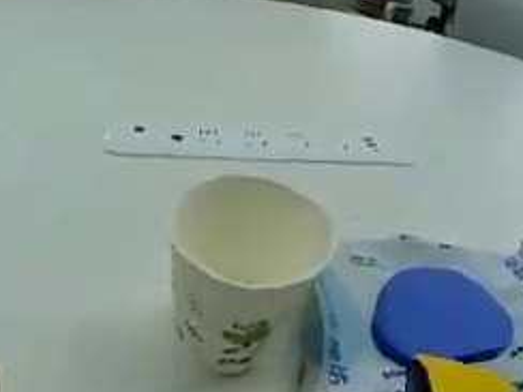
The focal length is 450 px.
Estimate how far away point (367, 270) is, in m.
0.26
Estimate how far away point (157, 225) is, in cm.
29.2
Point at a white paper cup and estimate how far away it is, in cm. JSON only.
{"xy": [253, 243], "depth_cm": 20.8}
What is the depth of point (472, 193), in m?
0.39
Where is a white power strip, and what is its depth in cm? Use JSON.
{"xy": [125, 140], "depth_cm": 36.9}
